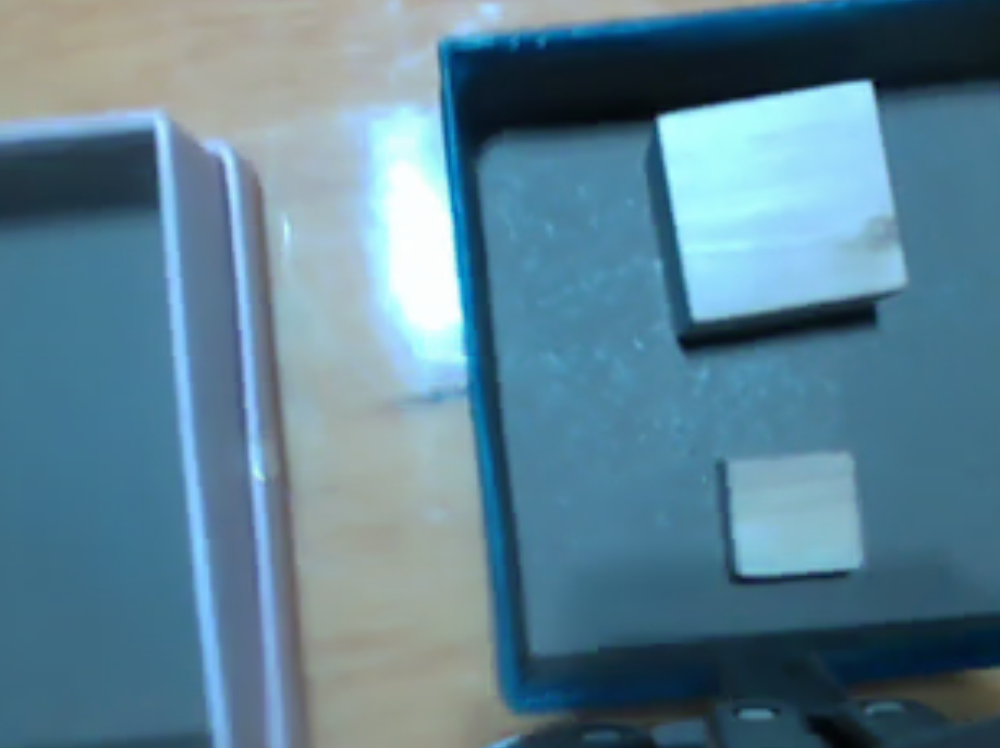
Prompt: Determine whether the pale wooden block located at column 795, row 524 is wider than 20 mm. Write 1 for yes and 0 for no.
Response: 1

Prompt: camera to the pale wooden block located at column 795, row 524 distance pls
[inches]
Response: 14.0

